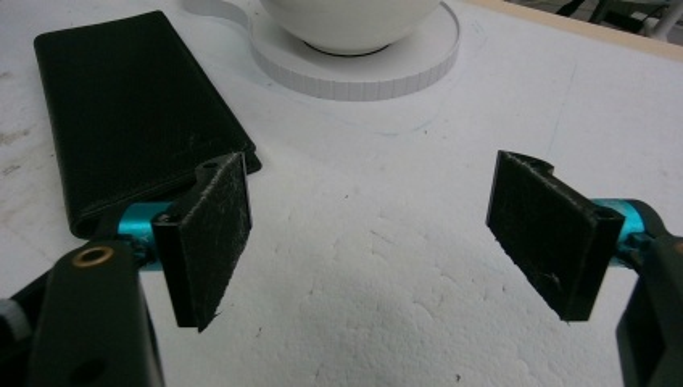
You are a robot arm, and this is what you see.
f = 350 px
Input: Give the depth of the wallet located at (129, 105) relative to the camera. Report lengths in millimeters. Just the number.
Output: 205
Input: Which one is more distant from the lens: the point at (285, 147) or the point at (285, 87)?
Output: point at (285, 87)
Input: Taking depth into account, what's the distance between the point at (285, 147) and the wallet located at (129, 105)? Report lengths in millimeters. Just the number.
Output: 95
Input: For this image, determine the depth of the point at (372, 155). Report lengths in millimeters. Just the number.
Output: 208
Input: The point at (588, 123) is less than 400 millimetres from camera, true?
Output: Yes
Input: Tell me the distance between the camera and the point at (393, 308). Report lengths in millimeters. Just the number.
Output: 153
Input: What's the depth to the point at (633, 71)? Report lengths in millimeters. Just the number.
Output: 265
